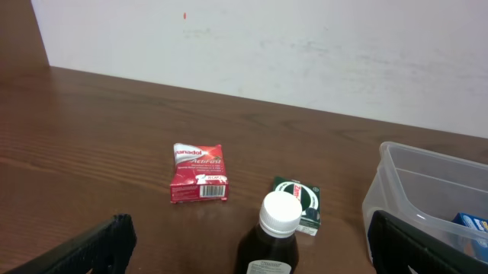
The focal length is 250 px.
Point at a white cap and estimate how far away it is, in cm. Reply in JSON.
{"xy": [280, 214], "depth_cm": 17.4}
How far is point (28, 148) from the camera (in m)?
0.36
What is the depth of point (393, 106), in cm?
57.9
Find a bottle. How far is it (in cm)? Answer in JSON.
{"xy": [268, 248], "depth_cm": 18.5}
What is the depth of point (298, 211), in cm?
17.9
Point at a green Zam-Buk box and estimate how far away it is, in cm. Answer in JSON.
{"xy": [306, 192], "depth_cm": 31.7}
